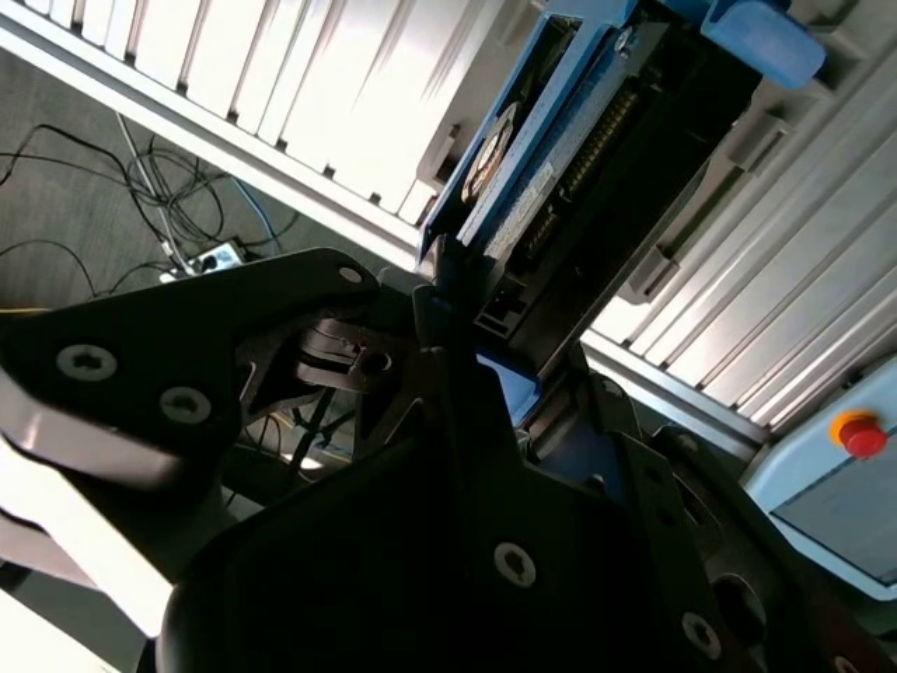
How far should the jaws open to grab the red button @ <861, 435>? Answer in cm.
3 cm

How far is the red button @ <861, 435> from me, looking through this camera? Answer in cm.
43 cm

